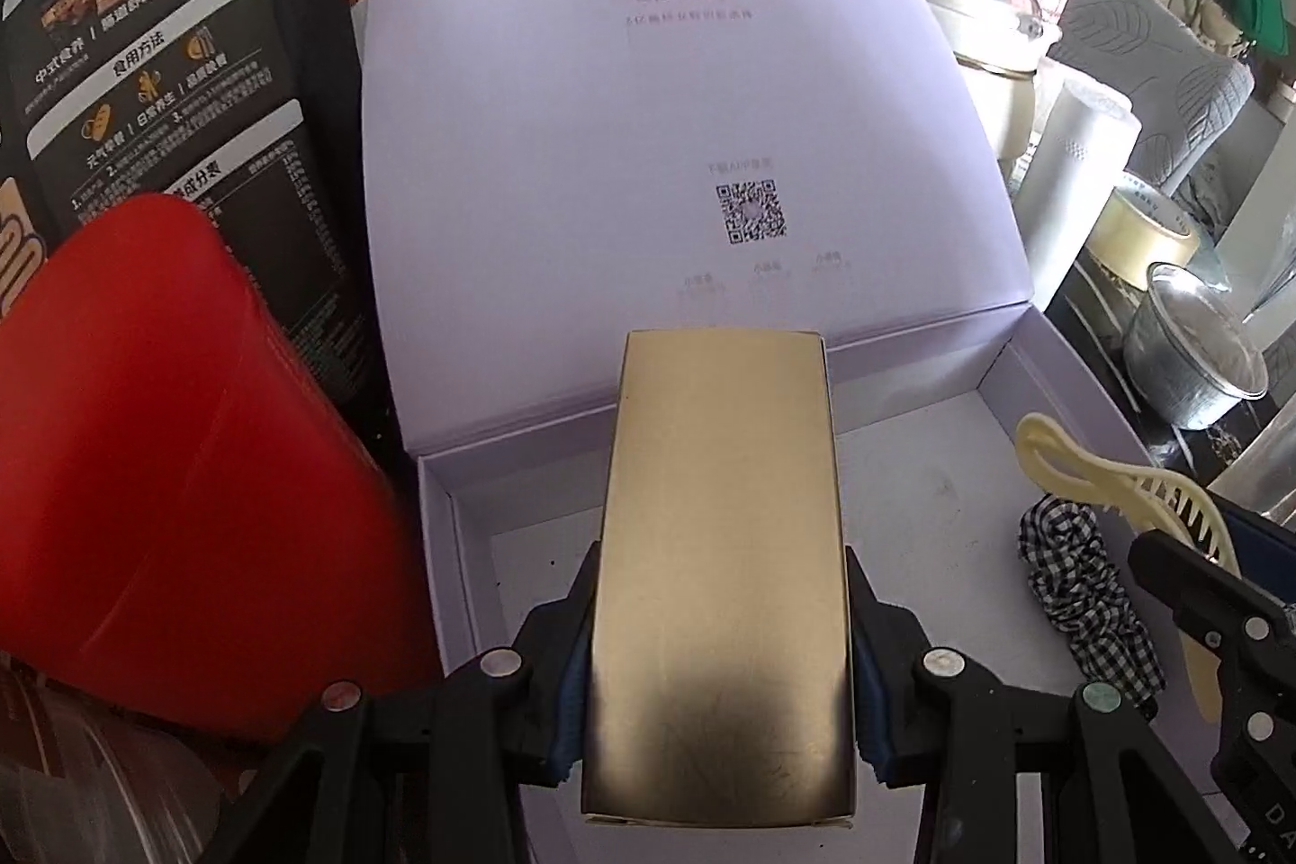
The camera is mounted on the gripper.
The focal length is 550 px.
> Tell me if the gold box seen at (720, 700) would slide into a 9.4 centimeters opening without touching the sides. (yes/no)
yes
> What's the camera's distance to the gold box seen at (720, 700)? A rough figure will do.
8 centimeters
